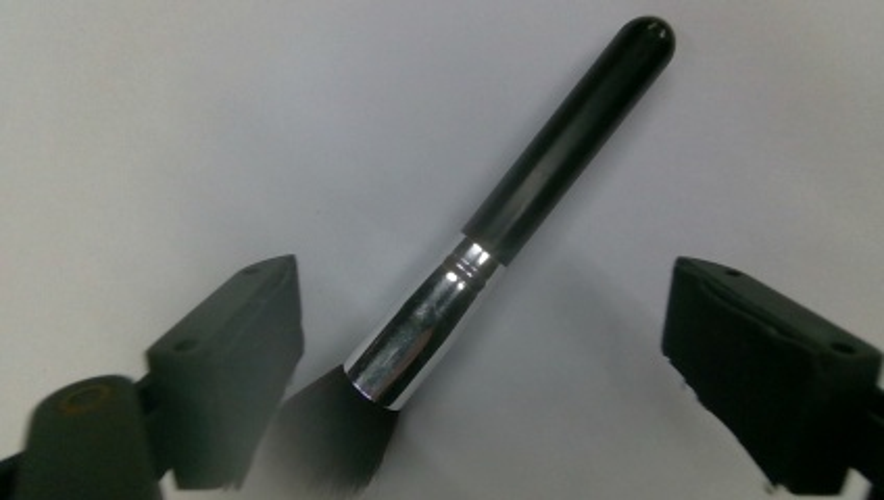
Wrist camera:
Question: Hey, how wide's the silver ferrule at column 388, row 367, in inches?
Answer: About 0.6 in

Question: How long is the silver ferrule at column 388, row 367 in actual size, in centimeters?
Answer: About 5.0 cm

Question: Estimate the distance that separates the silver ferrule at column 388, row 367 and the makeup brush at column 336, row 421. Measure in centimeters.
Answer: About 2.0 cm

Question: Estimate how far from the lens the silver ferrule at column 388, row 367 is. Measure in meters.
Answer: About 0.124 m

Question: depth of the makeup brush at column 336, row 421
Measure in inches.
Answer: About 4.8 in

